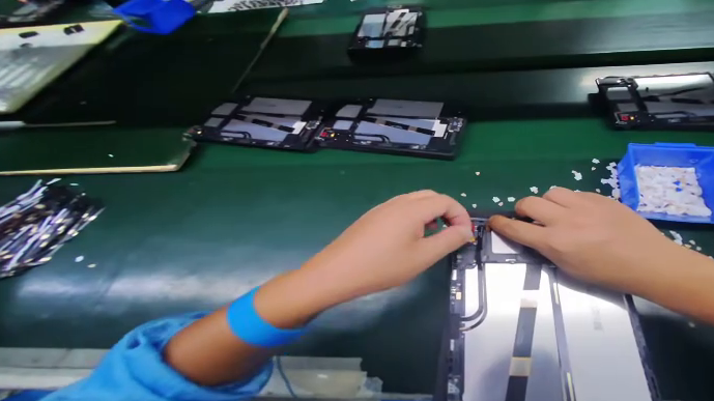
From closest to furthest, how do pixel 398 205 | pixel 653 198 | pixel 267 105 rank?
pixel 398 205, pixel 653 198, pixel 267 105

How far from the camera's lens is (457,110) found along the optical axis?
542 millimetres

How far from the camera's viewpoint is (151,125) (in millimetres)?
747

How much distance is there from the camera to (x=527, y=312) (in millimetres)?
260

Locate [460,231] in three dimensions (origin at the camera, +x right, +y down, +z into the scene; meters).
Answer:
(0.084, 0.034, 0.265)

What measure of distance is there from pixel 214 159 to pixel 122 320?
0.324 m

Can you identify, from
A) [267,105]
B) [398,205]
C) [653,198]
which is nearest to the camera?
[398,205]

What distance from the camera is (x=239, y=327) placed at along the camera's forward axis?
0.845 ft

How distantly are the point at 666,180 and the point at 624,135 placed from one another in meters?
0.118

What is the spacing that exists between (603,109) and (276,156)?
0.577 meters

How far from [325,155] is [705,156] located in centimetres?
58.0

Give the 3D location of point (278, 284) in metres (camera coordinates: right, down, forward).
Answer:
(-0.051, 0.077, 0.264)

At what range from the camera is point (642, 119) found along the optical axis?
1.375 ft

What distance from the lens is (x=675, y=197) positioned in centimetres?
35.8

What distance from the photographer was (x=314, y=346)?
44.4 centimetres

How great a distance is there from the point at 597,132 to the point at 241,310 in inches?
21.69

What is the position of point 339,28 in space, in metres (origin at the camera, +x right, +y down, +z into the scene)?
(-0.044, -0.549, 0.796)

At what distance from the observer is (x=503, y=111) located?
517 millimetres

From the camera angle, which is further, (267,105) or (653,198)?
(267,105)

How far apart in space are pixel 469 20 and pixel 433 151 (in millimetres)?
555

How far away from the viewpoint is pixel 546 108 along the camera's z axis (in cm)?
50.0

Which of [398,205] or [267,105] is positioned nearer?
[398,205]
